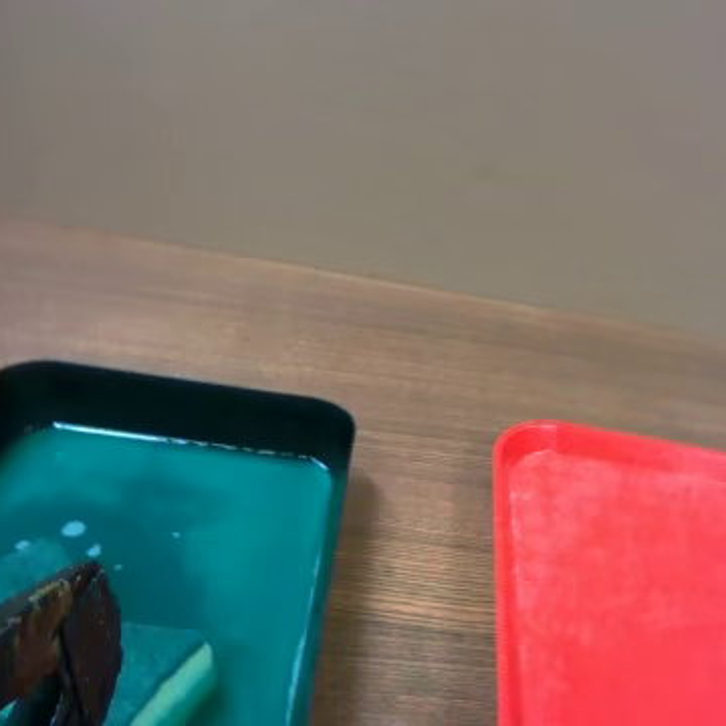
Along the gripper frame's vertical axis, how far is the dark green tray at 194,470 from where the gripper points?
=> 13.1 cm down
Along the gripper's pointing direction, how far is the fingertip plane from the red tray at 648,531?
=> roughly 22.3 cm
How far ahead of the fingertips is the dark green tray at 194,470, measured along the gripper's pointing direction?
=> roughly 21.5 cm
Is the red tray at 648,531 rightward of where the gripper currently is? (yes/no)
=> yes
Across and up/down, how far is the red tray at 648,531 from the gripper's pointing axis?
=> 11.6 cm right / 17.8 cm down
